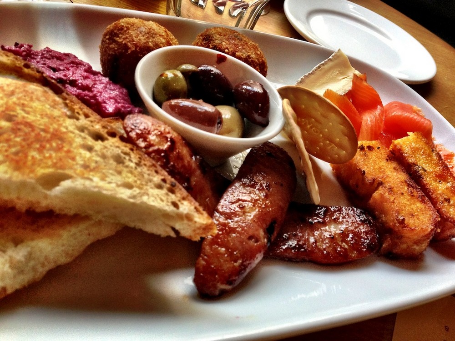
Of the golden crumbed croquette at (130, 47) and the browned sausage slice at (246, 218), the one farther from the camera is the golden crumbed croquette.
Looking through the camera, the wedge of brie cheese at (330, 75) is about 15.2in away.
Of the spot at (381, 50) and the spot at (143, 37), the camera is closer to the spot at (143, 37).
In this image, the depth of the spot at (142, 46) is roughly 12.5in.
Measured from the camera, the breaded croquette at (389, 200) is 12.1in away.
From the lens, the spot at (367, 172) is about 12.8in away.
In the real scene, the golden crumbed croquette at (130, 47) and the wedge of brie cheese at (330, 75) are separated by 6.0in, point to point.
